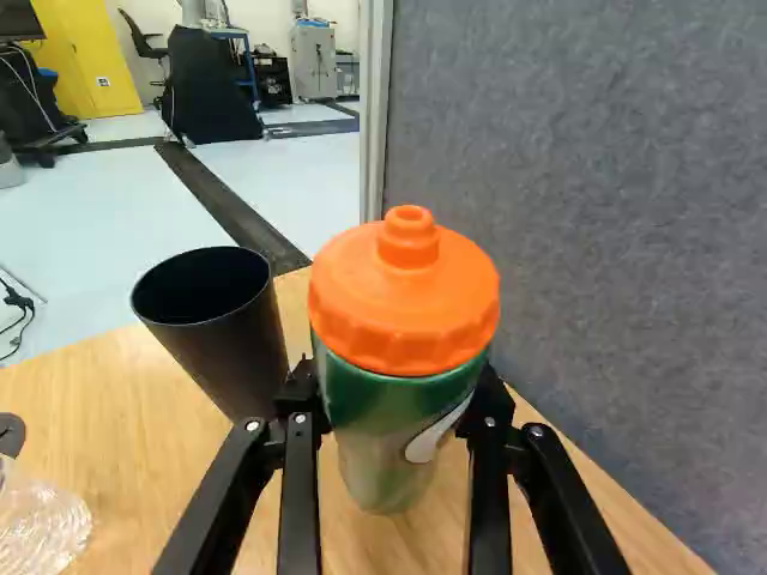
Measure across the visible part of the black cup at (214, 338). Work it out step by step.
Actual size: about 8.7 cm
Edge pixels: (183, 367), (272, 287)
Size in pixels = sqrt((272 - 183)^2 + (367 - 287)^2) = 120 px
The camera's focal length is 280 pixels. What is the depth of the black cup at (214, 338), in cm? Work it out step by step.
Distance = focal length * actual size / size in pixels = 280 * 8.7 / 120 = 20.3 cm
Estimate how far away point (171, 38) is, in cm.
272.1
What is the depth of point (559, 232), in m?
0.27
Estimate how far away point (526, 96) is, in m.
0.25
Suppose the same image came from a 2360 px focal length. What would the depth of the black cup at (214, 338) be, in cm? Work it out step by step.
Distance = focal length * actual size / size in pixels = 2360 * 8.7 / 120 = 171.1 cm
